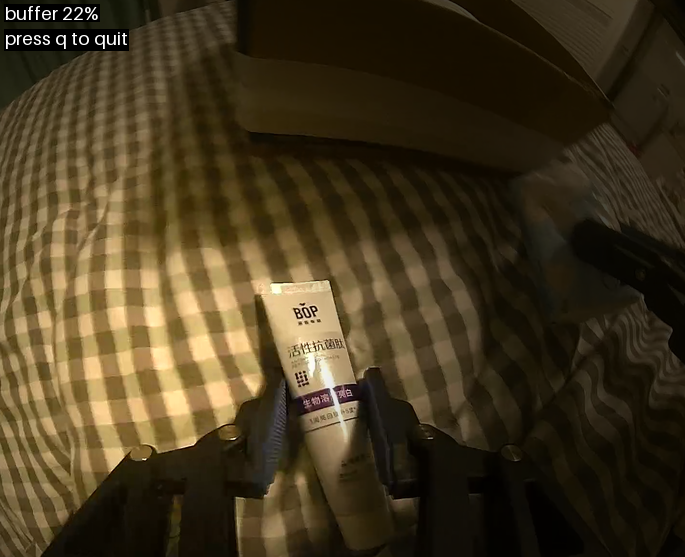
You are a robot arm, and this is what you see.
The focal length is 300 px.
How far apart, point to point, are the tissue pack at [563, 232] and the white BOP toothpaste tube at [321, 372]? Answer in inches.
4.3

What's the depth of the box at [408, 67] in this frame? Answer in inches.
4.0

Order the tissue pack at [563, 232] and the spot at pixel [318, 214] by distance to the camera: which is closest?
tissue pack at [563, 232]

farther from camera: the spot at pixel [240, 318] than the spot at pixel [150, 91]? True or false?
false

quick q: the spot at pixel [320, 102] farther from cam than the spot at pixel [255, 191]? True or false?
false

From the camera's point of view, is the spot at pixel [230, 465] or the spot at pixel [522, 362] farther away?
spot at pixel [522, 362]

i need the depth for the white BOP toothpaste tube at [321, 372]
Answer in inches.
4.0

